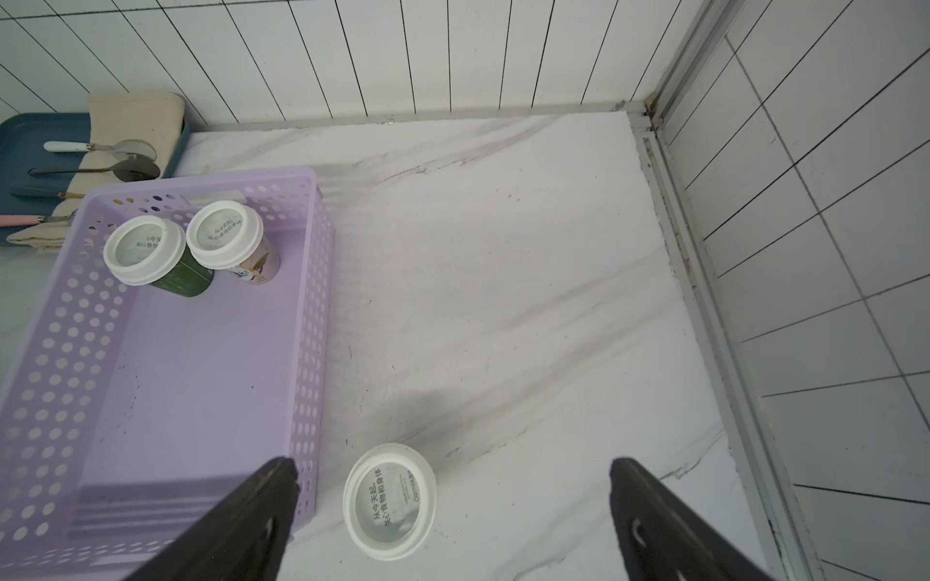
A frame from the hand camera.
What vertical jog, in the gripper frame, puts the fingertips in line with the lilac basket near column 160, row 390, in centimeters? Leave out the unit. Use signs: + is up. -16
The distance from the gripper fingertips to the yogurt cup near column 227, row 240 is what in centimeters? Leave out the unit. 35
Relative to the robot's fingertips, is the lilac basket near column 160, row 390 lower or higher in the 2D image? higher
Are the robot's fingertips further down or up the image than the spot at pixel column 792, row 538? up
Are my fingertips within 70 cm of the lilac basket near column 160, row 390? yes
